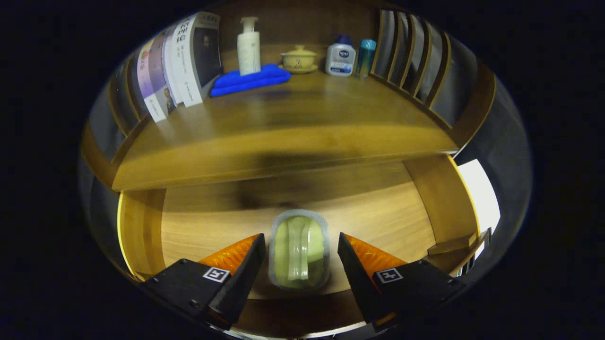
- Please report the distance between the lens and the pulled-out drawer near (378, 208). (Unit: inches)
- 9 inches
